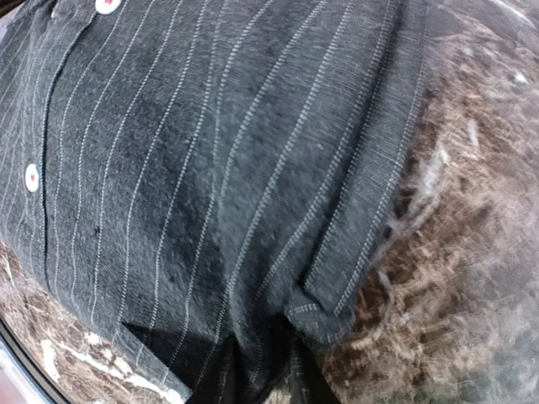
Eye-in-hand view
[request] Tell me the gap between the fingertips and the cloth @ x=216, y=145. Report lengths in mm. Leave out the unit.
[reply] 75
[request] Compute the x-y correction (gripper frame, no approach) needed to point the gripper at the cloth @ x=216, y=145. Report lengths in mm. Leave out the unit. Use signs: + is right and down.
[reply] [-17, -62]
